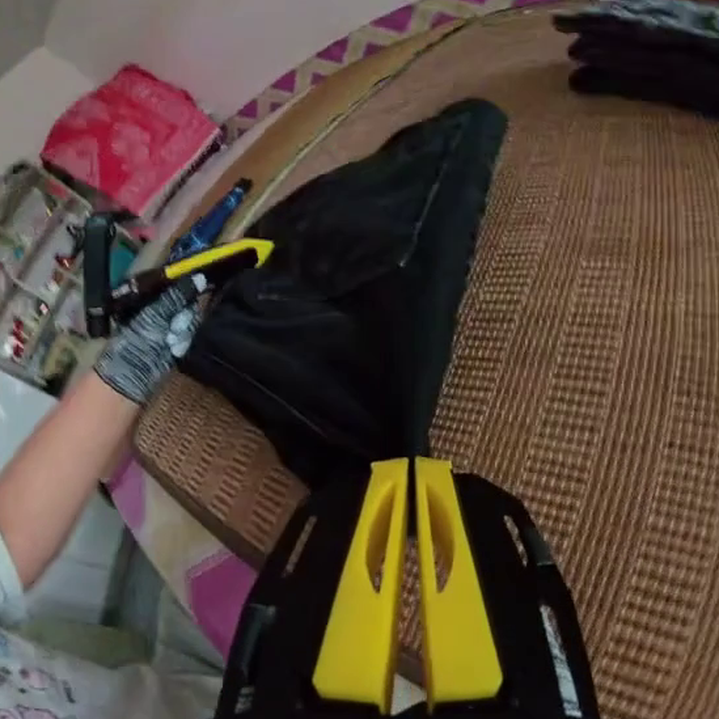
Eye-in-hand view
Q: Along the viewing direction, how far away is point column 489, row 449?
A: 25.0 cm
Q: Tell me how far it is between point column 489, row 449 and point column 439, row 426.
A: 4.7 cm
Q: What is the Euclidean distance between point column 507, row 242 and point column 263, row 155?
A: 141.0 cm
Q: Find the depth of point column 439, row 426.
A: 28.4 cm
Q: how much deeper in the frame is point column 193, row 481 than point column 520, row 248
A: 13.0 cm
